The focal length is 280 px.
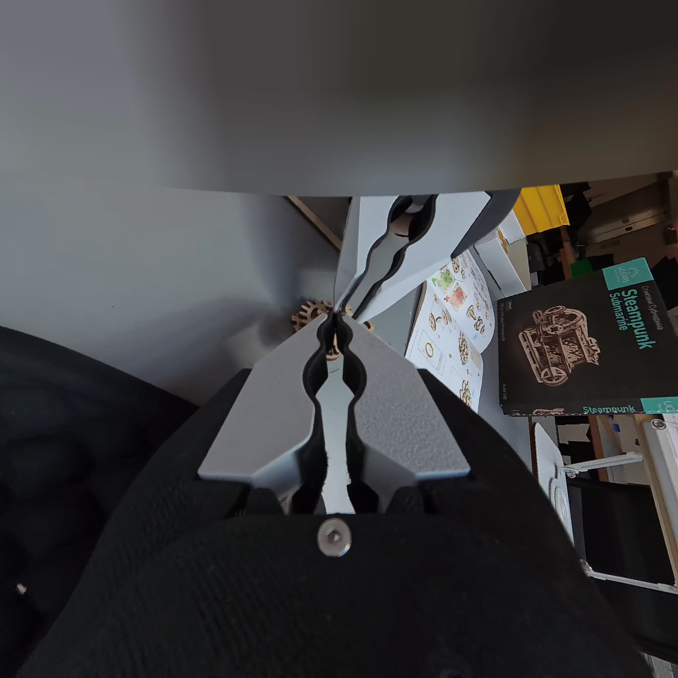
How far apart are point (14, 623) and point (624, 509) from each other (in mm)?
1522

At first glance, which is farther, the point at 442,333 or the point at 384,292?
the point at 442,333

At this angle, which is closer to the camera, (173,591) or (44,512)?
(173,591)

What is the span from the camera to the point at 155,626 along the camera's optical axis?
0.134ft

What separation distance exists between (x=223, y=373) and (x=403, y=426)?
92mm

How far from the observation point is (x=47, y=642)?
0.042 meters

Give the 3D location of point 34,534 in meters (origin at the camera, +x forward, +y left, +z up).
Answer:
(0.072, 0.078, -0.050)

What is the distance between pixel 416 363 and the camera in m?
0.254

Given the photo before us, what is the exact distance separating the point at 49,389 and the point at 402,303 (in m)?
0.233

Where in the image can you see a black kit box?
(587, 337)

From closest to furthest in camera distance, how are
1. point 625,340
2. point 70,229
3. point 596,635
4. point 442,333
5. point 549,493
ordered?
point 596,635 → point 70,229 → point 442,333 → point 625,340 → point 549,493

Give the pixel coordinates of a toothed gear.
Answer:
(310, 311)

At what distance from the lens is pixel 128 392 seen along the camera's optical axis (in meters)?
0.092

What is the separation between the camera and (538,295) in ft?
1.396

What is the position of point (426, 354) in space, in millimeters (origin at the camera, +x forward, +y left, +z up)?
(267, -82, -14)

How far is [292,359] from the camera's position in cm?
10.1

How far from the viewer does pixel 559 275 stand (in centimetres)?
210.4

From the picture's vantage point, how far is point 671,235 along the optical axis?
4323mm

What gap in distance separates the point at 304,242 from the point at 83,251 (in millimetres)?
114
